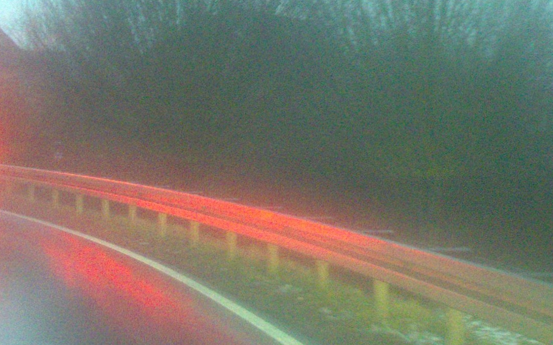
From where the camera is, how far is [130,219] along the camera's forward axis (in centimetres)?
2738

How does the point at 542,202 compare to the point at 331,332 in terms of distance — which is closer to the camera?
the point at 331,332

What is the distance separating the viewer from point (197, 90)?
35.3 m

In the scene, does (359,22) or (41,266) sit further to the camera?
(41,266)

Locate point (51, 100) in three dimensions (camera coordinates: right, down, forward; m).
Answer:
(-5.42, -1.73, 42.48)

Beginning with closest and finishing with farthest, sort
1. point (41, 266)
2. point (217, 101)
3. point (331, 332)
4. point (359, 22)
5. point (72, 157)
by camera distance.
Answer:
point (331, 332) → point (359, 22) → point (217, 101) → point (41, 266) → point (72, 157)

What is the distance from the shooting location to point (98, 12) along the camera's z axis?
112 feet

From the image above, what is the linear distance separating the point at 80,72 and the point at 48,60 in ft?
2.53

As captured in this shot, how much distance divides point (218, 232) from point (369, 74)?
114 inches

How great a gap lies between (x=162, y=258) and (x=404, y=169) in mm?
5241

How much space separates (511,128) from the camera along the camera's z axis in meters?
23.3

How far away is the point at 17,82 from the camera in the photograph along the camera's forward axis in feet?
141

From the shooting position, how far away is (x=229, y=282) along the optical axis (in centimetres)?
1836

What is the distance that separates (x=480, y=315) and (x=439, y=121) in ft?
39.0

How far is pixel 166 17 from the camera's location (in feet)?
109

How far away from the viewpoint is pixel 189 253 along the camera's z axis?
847 inches

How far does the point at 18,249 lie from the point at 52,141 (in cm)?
281

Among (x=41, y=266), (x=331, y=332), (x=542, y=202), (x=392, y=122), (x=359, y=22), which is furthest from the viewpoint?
(x=41, y=266)

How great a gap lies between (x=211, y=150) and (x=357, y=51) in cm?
1221

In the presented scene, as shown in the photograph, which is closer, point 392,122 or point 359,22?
point 359,22

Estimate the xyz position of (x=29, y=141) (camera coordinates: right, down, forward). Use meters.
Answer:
(-6.01, -0.74, 42.95)

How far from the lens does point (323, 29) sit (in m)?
23.9

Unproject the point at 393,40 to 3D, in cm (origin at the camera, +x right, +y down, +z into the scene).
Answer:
(150, -169, 2289)
